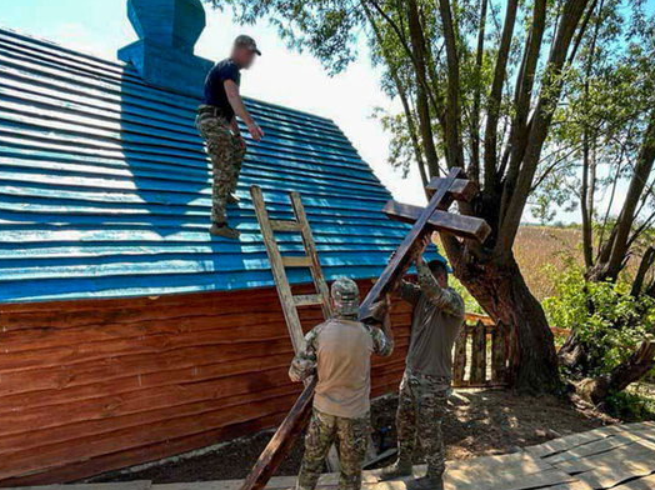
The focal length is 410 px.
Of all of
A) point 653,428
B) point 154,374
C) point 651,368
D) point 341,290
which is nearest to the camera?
point 341,290

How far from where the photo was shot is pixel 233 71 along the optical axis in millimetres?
5270

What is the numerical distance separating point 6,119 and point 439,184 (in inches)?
209

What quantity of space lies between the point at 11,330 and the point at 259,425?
10.5ft

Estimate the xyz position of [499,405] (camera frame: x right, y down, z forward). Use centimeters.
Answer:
(325, 303, 729)

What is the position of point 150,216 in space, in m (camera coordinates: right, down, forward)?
(-2.15, -0.32, 5.37)

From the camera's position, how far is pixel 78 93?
6.60m

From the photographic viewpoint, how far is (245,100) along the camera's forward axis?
8.96m

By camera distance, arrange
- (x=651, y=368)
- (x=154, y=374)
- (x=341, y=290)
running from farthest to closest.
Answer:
1. (x=651, y=368)
2. (x=154, y=374)
3. (x=341, y=290)

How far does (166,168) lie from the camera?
20.4ft

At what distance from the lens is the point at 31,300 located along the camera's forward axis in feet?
12.8

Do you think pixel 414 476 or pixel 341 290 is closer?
pixel 341 290

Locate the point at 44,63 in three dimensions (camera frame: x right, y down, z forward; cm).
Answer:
(-414, -265, 679)

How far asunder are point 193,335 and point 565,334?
9767mm

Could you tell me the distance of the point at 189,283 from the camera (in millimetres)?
4753

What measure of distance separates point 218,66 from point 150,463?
492 cm

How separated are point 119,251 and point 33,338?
4.02 ft

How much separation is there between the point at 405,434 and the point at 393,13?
8.25 meters

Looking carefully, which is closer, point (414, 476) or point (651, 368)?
point (414, 476)

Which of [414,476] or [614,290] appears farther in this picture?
[614,290]

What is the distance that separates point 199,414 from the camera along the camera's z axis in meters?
5.49

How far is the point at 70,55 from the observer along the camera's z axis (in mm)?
7246

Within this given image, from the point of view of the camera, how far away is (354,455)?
3378 mm
